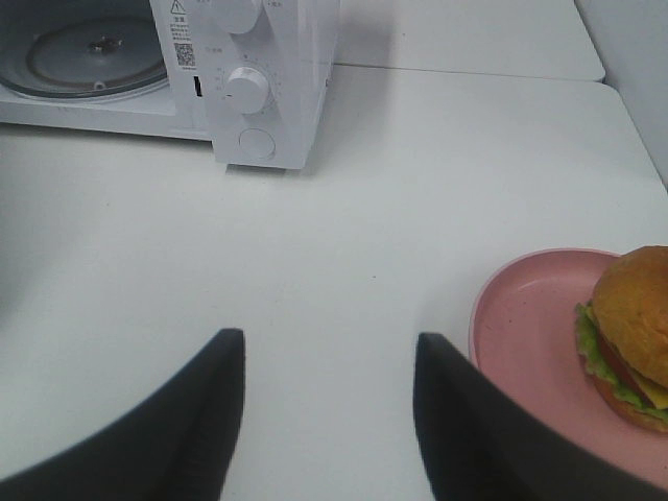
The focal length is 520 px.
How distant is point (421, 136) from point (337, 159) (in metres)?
0.099

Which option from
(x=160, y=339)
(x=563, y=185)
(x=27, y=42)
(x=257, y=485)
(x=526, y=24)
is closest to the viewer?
(x=257, y=485)

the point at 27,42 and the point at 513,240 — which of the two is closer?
the point at 513,240

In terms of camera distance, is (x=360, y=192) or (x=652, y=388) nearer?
(x=652, y=388)

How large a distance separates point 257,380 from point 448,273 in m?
0.181

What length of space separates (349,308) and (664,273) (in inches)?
8.67

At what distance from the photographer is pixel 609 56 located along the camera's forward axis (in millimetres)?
668

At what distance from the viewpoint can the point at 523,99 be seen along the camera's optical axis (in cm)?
61.5

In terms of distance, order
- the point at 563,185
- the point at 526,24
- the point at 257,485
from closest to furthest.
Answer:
the point at 257,485 → the point at 563,185 → the point at 526,24

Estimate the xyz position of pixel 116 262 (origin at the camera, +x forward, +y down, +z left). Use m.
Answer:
(0.462, 0.027, 0.192)

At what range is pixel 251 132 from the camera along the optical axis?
0.485 m

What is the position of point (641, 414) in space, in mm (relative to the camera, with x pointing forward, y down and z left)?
(354, 123, -206)

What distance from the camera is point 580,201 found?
1.629 feet

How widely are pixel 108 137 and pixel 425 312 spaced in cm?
40.2

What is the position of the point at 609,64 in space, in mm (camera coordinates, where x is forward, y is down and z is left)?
(667, -211, -347)

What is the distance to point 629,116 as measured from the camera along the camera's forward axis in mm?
597

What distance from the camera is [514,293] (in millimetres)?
428

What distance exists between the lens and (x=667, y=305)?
32.8 centimetres

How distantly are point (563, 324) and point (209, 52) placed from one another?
0.357 meters

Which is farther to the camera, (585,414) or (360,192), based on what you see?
(360,192)

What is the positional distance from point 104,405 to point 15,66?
41.5 centimetres

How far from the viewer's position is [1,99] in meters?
0.540

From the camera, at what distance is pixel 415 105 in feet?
2.024
